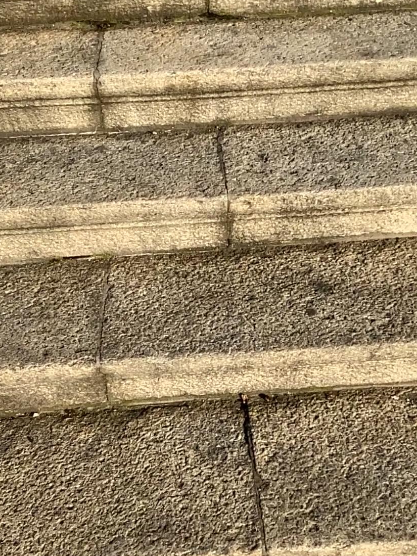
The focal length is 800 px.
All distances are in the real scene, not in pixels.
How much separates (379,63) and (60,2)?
30.6 inches

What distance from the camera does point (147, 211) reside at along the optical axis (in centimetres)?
159

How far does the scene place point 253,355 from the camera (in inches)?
54.3

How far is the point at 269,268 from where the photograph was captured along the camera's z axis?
160 cm

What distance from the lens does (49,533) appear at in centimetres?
123

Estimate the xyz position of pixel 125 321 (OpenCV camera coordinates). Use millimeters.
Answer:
(-153, 80, 1474)

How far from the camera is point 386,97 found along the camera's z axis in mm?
1764

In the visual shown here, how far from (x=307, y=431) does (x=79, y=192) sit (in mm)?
659

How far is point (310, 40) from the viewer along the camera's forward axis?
190 centimetres

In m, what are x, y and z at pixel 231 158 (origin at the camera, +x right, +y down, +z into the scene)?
(0.05, -0.25, 1.71)

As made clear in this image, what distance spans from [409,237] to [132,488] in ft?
2.52

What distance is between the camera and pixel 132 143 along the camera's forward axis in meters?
1.79

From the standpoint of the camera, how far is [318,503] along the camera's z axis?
127cm

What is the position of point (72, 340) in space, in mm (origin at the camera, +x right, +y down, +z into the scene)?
(-243, 111, 1431)

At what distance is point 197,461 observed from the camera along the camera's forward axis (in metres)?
1.36
